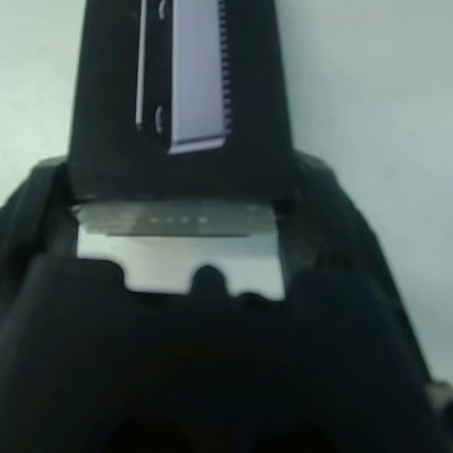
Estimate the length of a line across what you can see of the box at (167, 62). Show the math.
Physical span ≈ 5.5 cm
Opposite edges: (79, 62), (281, 62)
Span in the image = 281 - 79 = 202 px
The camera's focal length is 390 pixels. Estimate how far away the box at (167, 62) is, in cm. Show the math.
Depth = focal length × physical span / span in the image = 390 × 5.5 / 202 = 10.6 cm
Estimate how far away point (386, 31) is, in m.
0.154
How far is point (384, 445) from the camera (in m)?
0.040
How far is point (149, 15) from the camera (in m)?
0.111
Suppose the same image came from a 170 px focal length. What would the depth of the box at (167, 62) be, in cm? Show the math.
Depth = focal length × physical span / span in the image = 170 × 5.5 / 202 = 4.6 cm
